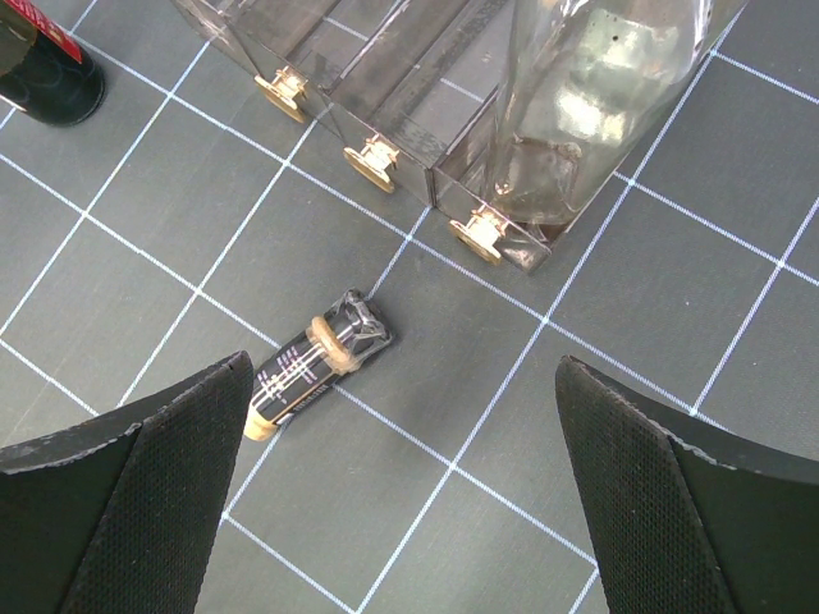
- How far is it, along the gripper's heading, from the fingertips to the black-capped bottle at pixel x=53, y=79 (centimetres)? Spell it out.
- Twenty-five centimetres
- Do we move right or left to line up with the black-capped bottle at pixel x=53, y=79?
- Left
